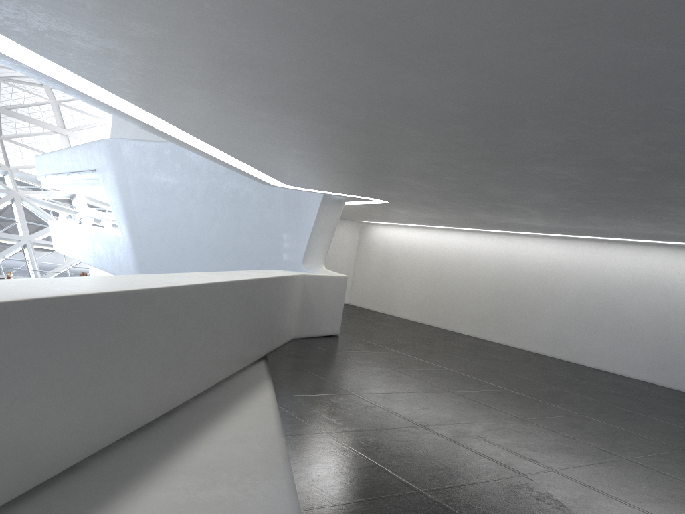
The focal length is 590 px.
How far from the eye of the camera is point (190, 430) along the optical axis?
7.47 m

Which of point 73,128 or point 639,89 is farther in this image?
point 73,128

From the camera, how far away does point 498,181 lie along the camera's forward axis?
9.98 m

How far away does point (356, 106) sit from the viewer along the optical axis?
5.94m

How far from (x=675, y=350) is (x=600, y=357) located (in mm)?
2175

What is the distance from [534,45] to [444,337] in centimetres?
1682

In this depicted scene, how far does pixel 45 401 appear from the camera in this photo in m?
5.14

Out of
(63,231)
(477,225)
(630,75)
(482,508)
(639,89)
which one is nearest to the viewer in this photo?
(630,75)

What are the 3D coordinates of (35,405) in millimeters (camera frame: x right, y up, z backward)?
(-2591, -1258, -5012)

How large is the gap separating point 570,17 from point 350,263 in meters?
24.2

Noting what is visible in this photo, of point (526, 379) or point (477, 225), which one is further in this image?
point (477, 225)

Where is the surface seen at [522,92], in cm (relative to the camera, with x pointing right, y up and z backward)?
(148, 135, -487)

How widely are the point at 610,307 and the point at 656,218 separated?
670cm

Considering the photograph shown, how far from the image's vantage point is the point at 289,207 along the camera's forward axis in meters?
20.1

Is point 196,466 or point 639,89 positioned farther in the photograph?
point 196,466

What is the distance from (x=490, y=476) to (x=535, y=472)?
0.79m

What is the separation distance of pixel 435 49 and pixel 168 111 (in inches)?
164

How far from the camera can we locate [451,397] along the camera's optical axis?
1103 centimetres

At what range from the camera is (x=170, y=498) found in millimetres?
5498

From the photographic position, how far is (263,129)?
25.1 feet

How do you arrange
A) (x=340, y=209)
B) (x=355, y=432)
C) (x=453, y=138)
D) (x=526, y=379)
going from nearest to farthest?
(x=453, y=138) < (x=355, y=432) < (x=526, y=379) < (x=340, y=209)

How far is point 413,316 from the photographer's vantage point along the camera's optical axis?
2419cm

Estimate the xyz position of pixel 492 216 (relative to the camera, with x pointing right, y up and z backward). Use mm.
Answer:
(3960, 1067, -15643)
